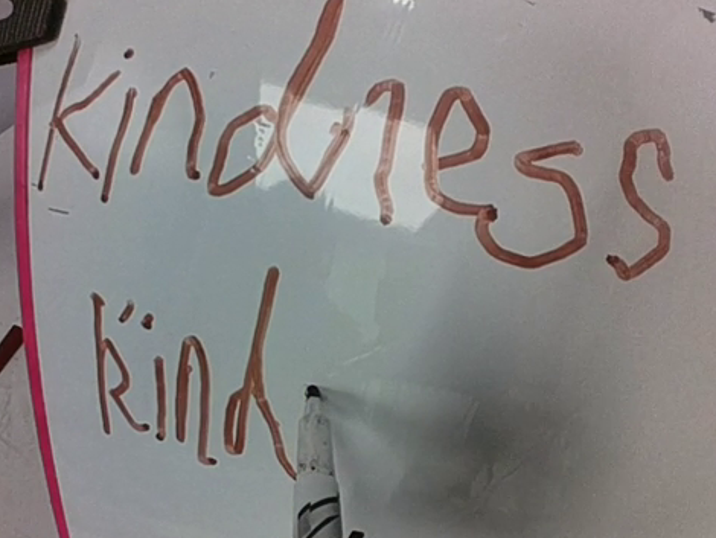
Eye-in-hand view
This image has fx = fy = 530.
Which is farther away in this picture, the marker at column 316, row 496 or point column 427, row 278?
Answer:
Point column 427, row 278.
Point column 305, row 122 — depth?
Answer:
12.2 centimetres.
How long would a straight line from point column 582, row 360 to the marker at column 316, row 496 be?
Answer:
7.1 centimetres.
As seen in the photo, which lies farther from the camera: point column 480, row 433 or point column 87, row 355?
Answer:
Point column 87, row 355.
